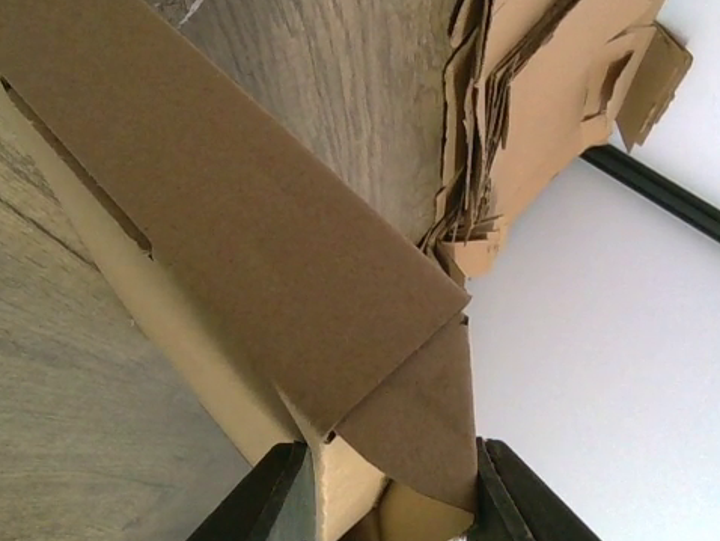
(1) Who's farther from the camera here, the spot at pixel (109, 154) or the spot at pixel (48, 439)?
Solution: spot at pixel (48, 439)
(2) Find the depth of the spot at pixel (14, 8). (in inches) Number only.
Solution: 4.5
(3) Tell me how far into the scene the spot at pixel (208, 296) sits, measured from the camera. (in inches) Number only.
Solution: 3.5
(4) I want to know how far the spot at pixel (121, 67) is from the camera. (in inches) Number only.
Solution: 4.3
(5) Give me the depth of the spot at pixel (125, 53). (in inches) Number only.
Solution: 4.4
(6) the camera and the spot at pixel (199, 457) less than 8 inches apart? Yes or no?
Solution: no
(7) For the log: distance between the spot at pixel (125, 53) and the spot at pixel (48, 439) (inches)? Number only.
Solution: 8.8
